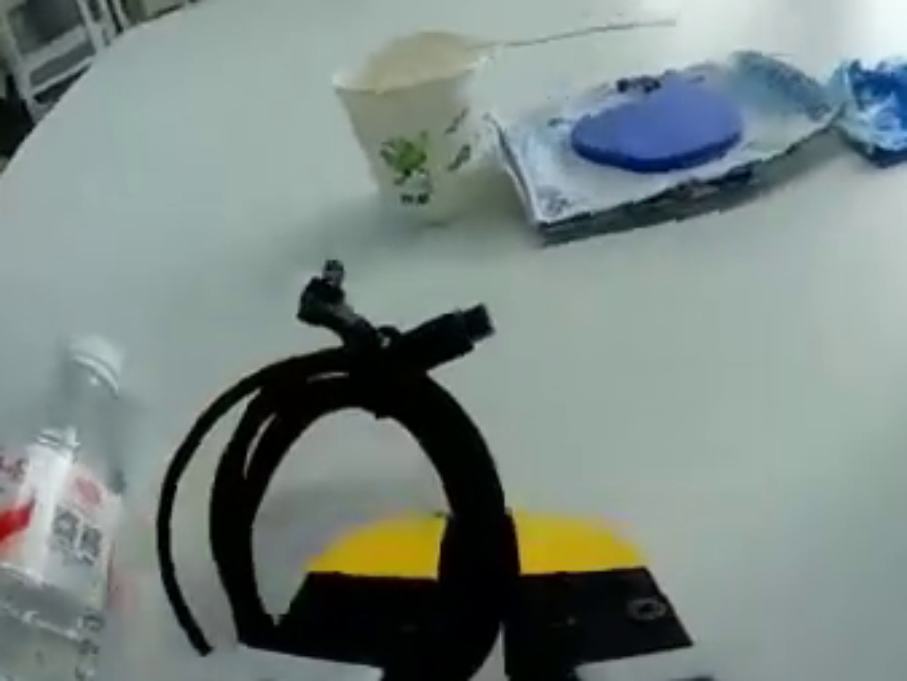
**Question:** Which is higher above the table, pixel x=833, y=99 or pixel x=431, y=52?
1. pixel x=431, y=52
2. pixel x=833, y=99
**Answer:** 1. pixel x=431, y=52

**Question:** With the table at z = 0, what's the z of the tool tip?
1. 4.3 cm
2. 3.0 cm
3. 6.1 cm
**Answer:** 3. 6.1 cm

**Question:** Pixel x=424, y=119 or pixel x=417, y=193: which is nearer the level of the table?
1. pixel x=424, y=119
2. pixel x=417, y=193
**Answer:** 2. pixel x=417, y=193

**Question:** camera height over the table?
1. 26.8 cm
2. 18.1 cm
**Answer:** 2. 18.1 cm

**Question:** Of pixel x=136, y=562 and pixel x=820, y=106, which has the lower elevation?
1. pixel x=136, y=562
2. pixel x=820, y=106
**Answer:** 1. pixel x=136, y=562

